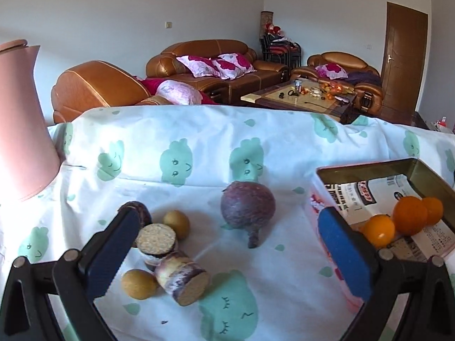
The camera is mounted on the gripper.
How wide is the round purple fruit, so I know how far to open the claw? Roughly is fine.
Answer:
Around 5 cm, I'd say.
Please compare the round purple fruit and the pink tin and say which is nearer to the camera.
Answer:
the round purple fruit
How far is the pink tin at (375, 169) away from the round purple fruit at (247, 211)? Roughly is fine.
Answer:
approx 18 cm
